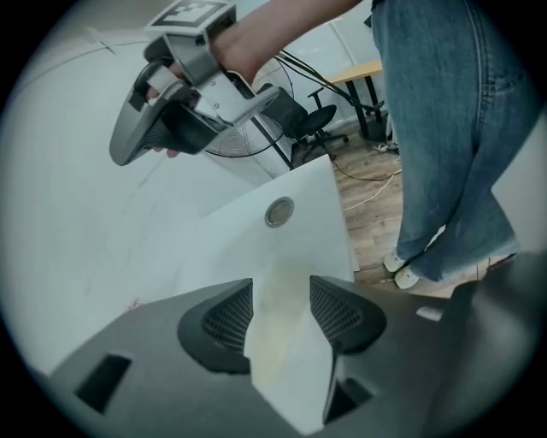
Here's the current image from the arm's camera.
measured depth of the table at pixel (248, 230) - 27.6 centimetres
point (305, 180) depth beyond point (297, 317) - 11.9 centimetres
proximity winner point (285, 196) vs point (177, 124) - point (177, 124)
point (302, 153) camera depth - 193.2 centimetres
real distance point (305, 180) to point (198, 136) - 19.1 centimetres
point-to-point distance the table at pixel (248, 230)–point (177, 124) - 22.3 centimetres
